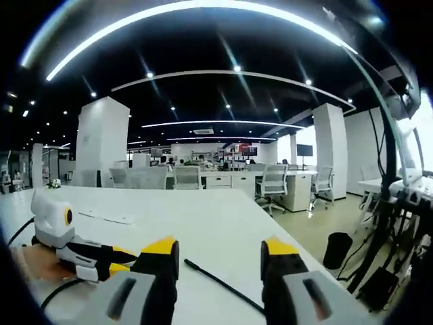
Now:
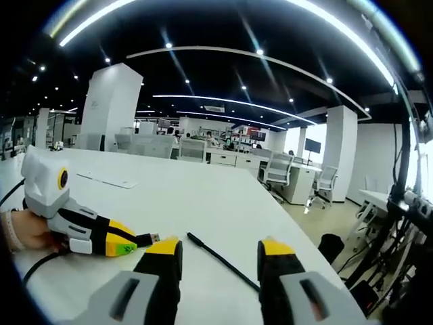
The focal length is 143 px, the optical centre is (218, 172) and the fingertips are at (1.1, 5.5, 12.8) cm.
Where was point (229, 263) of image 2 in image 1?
[225, 283]
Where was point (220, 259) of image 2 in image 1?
[217, 280]
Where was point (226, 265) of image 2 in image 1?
[222, 285]
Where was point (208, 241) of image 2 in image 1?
[205, 265]
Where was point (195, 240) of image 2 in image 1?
[191, 265]
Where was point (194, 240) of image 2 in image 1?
[190, 265]
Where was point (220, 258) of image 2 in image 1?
[216, 279]
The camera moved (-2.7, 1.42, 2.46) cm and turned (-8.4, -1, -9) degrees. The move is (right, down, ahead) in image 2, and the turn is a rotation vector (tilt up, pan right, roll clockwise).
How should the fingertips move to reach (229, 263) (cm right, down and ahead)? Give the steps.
Same point in image 1: (225, 283)
Lens distortion: too large to triangulate
Depth ≈ 16.1 cm
Right of the camera ≈ 1.4 cm
Down from the camera ≈ 12.0 cm
From the fingertips = (right, down, depth) - fingertips = (1.4, 12.0, 16.1) - (1.1, 5.5, 12.8) = (0.3, 6.5, 3.3) cm
If I closed now, would that point be between the fingertips? no
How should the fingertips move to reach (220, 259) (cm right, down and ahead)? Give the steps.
Same point in image 1: (217, 280)
Lens distortion: too large to triangulate
Depth ≈ 16.9 cm
Right of the camera ≈ 0.3 cm
Down from the camera ≈ 11.9 cm
From the fingertips = (right, down, depth) - fingertips = (0.3, 11.9, 16.9) - (1.1, 5.5, 12.8) = (-0.8, 6.4, 4.1) cm
If I closed now, would that point be between the fingertips? no
